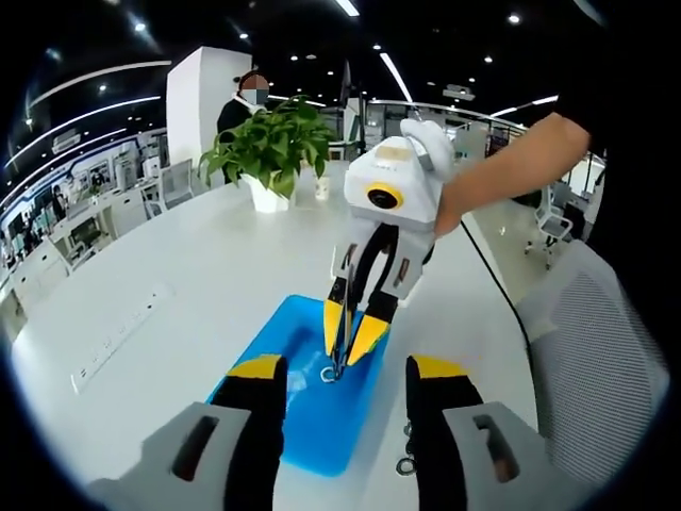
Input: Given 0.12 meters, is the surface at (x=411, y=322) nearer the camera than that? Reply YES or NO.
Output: NO
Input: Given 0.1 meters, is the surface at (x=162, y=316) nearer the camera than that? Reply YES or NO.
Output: NO
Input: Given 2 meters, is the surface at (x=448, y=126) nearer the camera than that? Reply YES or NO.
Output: NO
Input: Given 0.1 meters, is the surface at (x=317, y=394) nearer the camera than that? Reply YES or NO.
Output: NO
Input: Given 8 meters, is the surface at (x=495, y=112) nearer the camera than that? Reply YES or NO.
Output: YES
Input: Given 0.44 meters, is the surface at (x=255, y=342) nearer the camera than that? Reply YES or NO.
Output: YES
